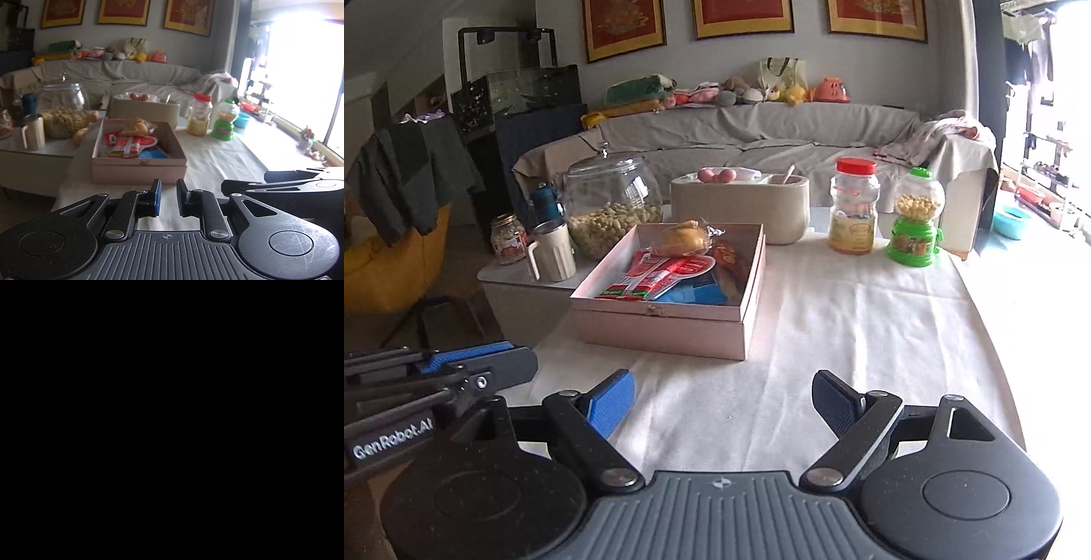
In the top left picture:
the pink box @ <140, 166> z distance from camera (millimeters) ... 351
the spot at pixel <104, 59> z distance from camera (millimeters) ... 1952
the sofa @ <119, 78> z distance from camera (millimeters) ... 2055
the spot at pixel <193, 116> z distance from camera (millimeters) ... 645
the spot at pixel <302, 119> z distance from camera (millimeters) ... 2538
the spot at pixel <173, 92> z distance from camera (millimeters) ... 1817
